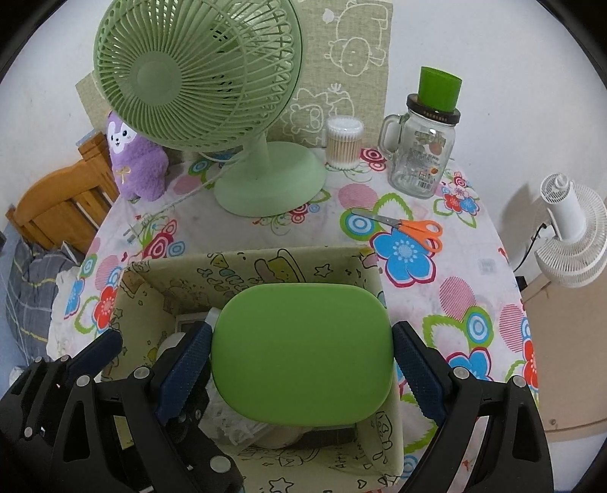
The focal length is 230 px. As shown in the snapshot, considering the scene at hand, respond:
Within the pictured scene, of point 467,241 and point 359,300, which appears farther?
point 467,241

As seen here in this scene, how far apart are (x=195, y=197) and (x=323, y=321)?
325 mm

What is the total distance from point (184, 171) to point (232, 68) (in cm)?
33.1

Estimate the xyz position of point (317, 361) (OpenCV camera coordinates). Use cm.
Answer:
(0.7, 4.7, 10.1)

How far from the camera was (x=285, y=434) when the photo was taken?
0.142 meters

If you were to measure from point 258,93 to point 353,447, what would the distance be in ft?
0.902

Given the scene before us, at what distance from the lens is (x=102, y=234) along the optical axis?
0.324 meters

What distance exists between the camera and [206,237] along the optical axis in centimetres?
29.4

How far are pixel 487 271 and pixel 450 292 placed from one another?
0.257 ft

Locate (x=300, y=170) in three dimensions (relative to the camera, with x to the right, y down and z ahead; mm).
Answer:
(-2, -130, 324)

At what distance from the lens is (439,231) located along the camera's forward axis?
27.4cm

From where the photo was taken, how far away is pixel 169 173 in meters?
0.396

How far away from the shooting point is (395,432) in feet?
0.291

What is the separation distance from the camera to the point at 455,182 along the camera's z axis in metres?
0.330

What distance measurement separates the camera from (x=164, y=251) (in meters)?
0.288

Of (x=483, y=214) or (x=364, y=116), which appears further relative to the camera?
(x=364, y=116)

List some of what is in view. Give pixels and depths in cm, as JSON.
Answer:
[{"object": "desk", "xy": [474, 303], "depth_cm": 21.6}]

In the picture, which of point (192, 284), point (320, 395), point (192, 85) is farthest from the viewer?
point (192, 284)
